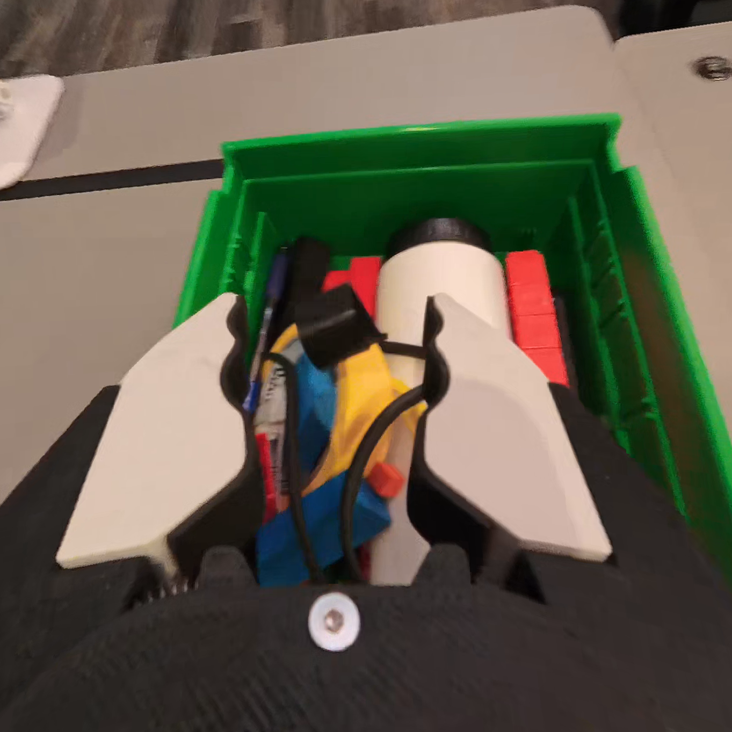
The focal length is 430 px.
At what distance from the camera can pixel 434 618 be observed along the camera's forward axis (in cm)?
5.4

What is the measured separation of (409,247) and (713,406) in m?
0.148

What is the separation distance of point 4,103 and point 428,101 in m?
0.432

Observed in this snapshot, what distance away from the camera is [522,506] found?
72mm

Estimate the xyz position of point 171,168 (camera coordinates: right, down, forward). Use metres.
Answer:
(-0.179, -0.182, 0.368)

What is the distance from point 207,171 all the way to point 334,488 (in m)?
0.316

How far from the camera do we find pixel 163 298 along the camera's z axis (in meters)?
0.319

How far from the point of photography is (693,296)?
286 mm

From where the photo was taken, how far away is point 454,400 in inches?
3.52

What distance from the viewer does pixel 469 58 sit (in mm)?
382

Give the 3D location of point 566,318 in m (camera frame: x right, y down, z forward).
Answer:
(0.119, -0.031, 0.265)

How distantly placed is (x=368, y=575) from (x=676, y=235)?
0.296m

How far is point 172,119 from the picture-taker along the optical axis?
0.391 metres

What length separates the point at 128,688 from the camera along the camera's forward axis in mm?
48

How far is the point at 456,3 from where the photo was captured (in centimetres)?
150.3

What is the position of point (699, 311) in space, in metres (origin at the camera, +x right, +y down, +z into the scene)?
(0.208, -0.037, 0.283)

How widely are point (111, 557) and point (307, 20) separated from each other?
2062 millimetres
